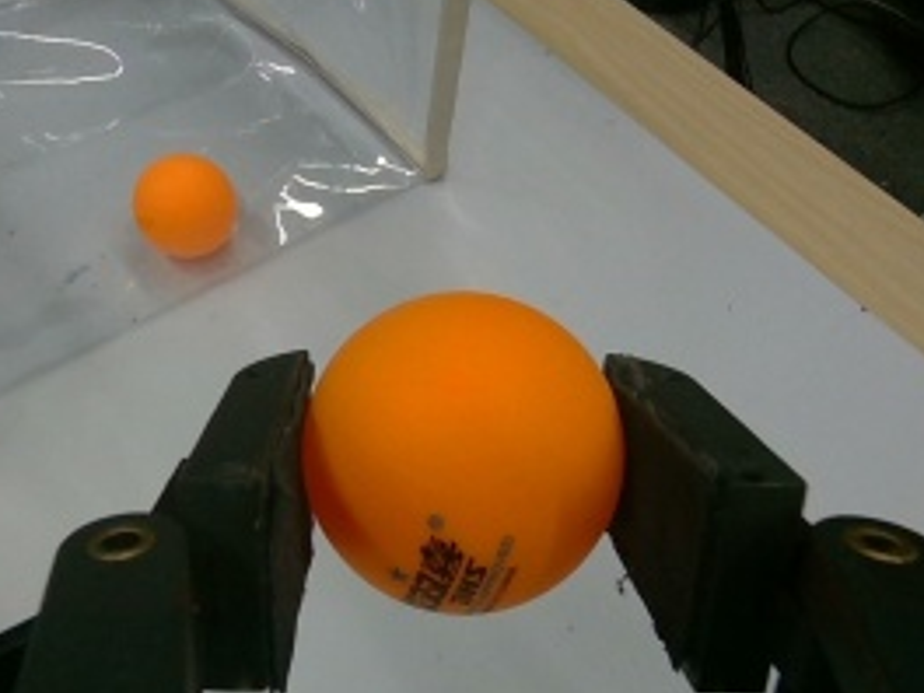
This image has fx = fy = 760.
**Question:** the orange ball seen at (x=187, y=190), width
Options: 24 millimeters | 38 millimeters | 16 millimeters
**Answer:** 38 millimeters

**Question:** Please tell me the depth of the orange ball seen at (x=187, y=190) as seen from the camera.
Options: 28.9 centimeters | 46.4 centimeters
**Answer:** 28.9 centimeters

